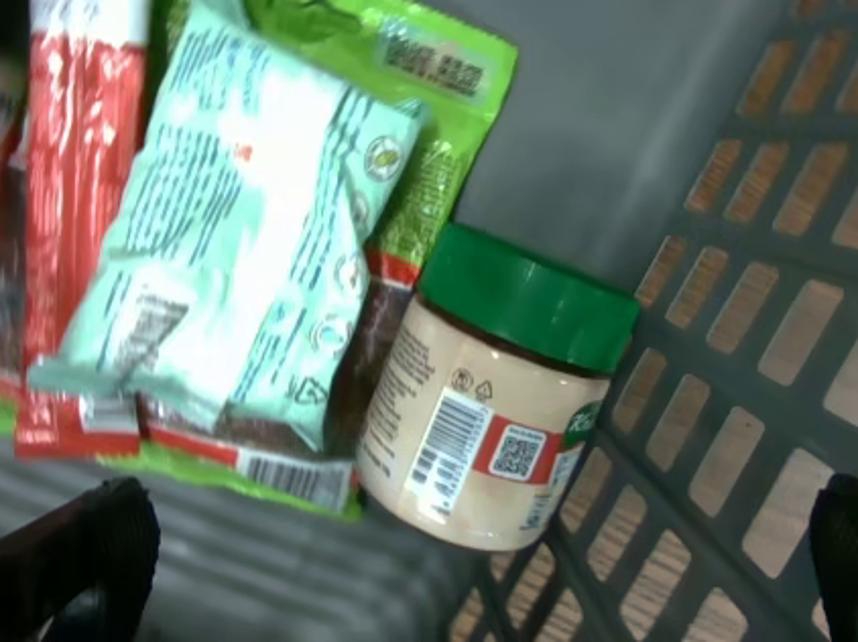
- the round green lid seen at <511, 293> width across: 2.4cm
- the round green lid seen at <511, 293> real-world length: 6.1cm
